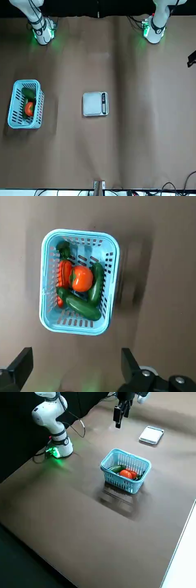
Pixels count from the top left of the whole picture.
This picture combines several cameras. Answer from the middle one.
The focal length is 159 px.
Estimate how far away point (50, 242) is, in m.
0.413
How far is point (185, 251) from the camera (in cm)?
53.7
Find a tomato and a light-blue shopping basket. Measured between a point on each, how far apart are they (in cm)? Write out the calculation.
Tomato: at (81, 278), depth ≈ 47.8 cm
Light-blue shopping basket: at (47, 294), depth ≈ 45.0 cm
Gap in the image plane ≈ 10.7 cm
Depth gap = 47.8 − 45.0 = 2.8 cm
Straight-line distance = √(gap in the image plane² + depth gap²) = √(10.7² + 2.8²) = 11.1 cm
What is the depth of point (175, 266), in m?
0.548
